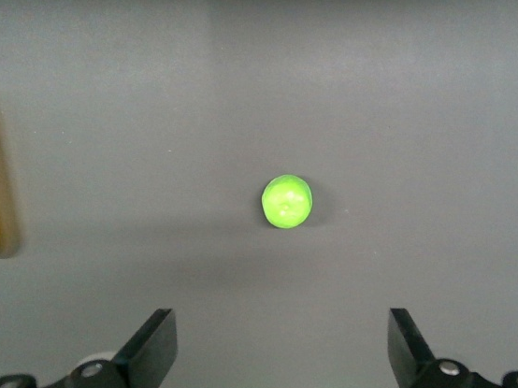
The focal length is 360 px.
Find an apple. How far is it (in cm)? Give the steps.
Location: (288, 200)
Endpoints: (279, 177), (295, 227)
Size in the image = √((295 - 279)² + (227 - 177)²) = 52 px
Physical size ≈ 7.6 cm
Depth = focal length × physical size / size in the image = 360 × 7.6 / 52 = 52.6 cm
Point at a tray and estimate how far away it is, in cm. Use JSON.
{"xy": [6, 193], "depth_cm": 57.6}
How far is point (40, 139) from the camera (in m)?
0.557
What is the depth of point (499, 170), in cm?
57.0
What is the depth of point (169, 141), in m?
0.558
